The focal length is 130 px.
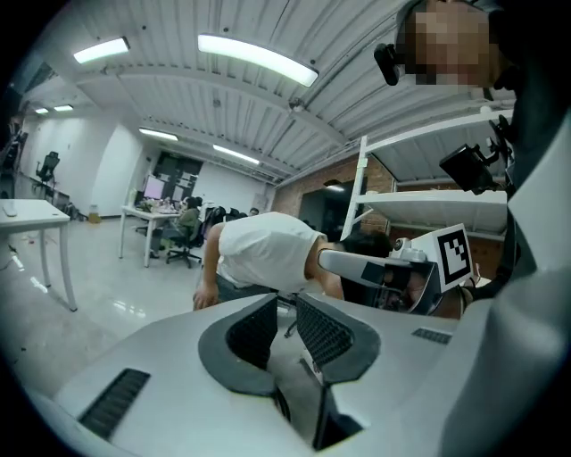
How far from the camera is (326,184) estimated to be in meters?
1.672

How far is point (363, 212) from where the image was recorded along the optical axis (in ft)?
3.391

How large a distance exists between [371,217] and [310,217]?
77.1 centimetres

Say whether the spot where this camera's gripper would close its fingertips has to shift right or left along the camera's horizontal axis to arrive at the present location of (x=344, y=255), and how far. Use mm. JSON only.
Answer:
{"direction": "right", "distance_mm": 66}

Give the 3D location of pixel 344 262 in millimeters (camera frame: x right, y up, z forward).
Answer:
(74, -46, 163)

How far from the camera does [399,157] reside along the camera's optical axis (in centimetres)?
81.8

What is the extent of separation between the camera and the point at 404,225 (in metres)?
1.029

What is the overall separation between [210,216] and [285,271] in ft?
6.924

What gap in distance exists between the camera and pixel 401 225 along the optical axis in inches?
41.88

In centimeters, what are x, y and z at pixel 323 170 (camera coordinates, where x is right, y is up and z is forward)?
(75.2, 119.9, 262.7)

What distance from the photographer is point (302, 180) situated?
11.029 ft

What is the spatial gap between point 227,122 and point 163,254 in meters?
2.995

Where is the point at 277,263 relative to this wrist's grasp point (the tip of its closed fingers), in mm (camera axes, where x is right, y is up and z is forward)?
(-40, -72, 347)

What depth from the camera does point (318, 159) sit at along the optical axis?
118.39 inches

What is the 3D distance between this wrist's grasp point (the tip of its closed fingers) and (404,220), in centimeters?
132.2

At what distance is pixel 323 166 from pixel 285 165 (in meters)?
1.581

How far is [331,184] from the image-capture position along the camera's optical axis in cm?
159.2

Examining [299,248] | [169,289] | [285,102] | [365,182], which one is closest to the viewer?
[299,248]

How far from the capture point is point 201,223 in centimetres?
206.1

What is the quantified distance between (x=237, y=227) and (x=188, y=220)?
6.766 ft

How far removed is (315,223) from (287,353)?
1444mm

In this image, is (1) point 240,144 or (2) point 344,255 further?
(1) point 240,144

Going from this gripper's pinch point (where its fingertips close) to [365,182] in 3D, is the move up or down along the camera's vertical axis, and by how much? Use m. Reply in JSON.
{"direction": "up", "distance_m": 0.439}

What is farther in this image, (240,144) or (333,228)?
(240,144)

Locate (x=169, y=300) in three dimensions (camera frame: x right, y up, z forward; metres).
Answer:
(-1.294, -0.805, 1.102)

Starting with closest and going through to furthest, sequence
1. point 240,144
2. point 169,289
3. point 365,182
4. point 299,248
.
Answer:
point 299,248
point 365,182
point 169,289
point 240,144

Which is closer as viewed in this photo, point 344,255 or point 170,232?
point 344,255
